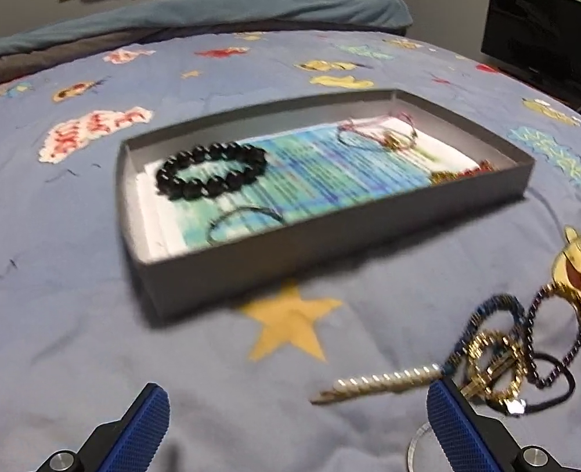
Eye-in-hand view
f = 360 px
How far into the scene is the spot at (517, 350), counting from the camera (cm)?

16.0

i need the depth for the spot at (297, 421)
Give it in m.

0.137

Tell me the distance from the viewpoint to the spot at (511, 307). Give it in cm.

17.8

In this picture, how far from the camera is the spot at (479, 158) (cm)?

29.4

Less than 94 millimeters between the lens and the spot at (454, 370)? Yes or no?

no

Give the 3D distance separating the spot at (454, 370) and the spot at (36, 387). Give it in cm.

20.5

